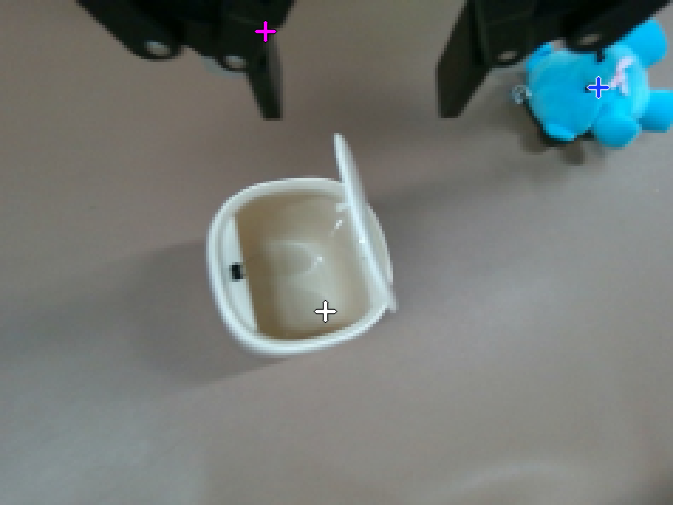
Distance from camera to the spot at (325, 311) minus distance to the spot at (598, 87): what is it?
Roughly -76 mm

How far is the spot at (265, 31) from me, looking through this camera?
Roughly 88 mm

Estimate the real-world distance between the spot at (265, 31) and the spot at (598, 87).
Roughly 502 mm

